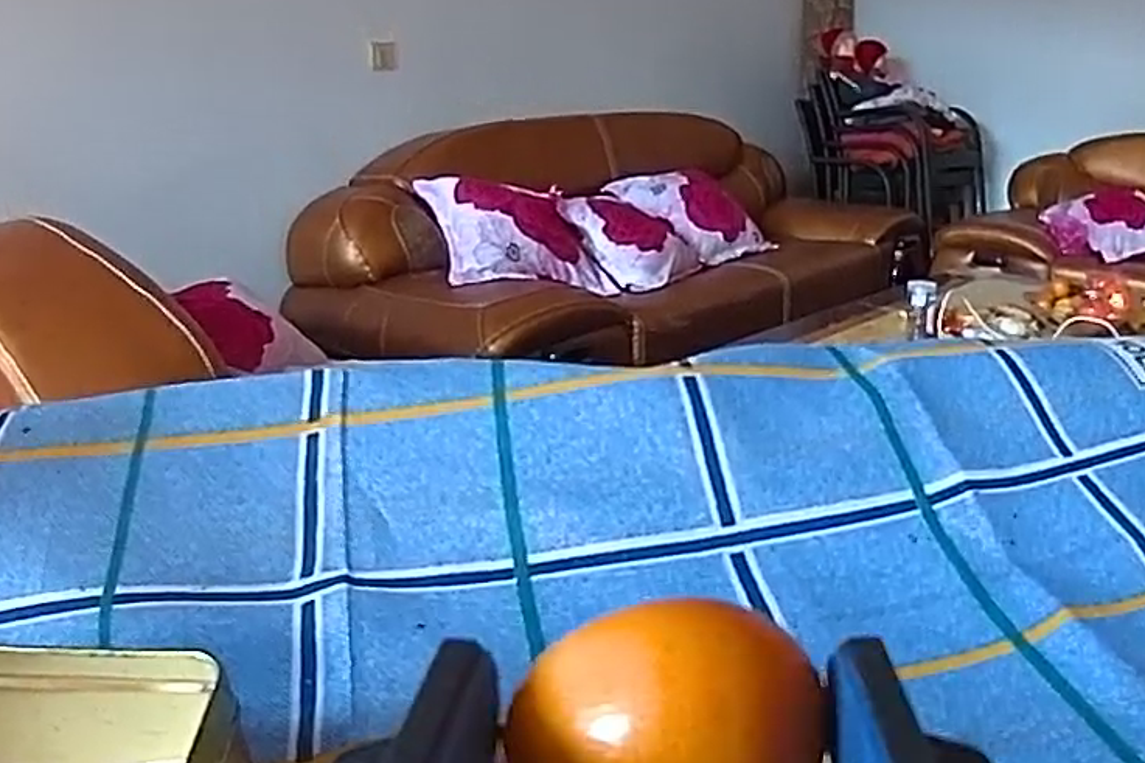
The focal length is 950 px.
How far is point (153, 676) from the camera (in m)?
0.221
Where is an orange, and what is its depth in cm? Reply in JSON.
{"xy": [665, 732], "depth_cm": 10.4}
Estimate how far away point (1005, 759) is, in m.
0.248
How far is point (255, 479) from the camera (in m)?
0.351
